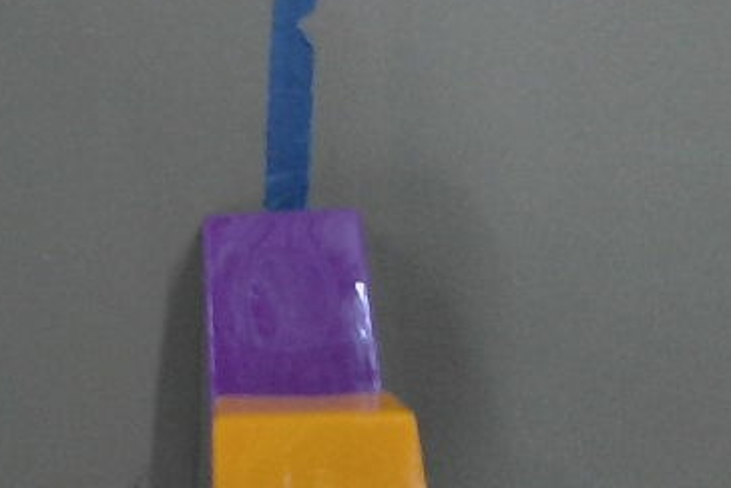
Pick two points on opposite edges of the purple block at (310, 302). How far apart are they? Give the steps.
Physical size ≈ 3.0 cm
Edges: (208, 308), (369, 299)
Size in the image = √((369 − 208)² + (308 − 299)²) = 161 px
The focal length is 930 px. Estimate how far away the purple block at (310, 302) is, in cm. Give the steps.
Distance from the camera = focal length × physical size / size in the image = 930 × 3.0 / 161 = 17.3 cm
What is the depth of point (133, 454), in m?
0.195
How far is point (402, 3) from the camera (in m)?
0.206
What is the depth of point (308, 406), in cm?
15.6
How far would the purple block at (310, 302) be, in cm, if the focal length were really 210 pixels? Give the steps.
Distance from the camera = focal length × physical size / size in the image = 210 × 3.0 / 161 = 3.9 cm
